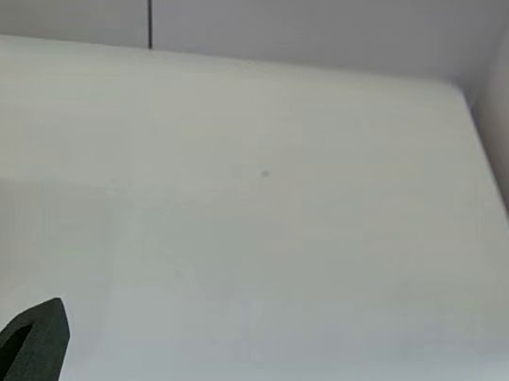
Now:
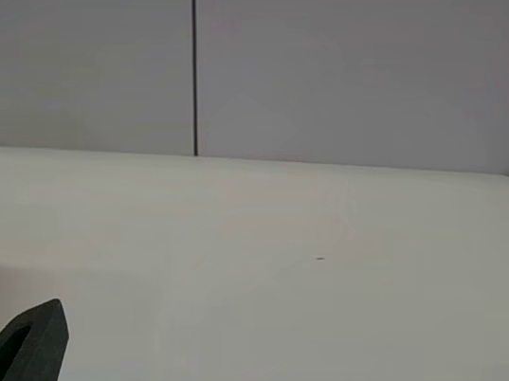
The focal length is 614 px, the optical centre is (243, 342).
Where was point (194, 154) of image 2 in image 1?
[149, 47]
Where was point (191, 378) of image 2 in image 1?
[151, 293]
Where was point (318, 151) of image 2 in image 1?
[271, 50]
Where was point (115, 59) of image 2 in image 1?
out of view
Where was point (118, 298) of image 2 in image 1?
[84, 214]
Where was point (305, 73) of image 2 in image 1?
out of view
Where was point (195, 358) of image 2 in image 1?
[154, 275]
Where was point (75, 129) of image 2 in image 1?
[29, 19]
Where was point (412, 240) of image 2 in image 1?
[349, 154]
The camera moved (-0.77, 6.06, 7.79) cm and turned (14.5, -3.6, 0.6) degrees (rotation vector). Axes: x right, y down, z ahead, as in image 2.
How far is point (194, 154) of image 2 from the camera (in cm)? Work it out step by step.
In image 1: (149, 47)
Lens distortion: small
Without the rotation = (149, 47) rotated by (-14.5, 3.6, -0.6) degrees = (192, 223)
Disparity in y = 223 − 154 = 69 px
Pixels from centre = 223 − 342 = -119 px
Depth = (focal length × move down − pixels from centre × move ahead) ÷ disparity = (614 × 6.06 − (-119) × 7.79) ÷ 69 = (3720.84 − (-927.01)) ÷ 69 = 4647.85 ÷ 69 = 67.4 cm
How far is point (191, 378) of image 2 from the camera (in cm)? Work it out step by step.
In image 1: (151, 293)
Lens distortion: small
Without the rotation = (151, 293) rotated by (-14.5, 3.6, -0.6) degrees = (190, 450)
Disparity in y = 450 − 378 = 72 px
Pixels from centre = 450 − 342 = 108 px
Depth = (focal length × move down − pixels from centre × move ahead) ÷ disparity = (614 × 6.06 − 108 × 7.79) ÷ 72 = (3720.84 − 841.32) ÷ 72 = 2879.52 ÷ 72 = 40.0 cm
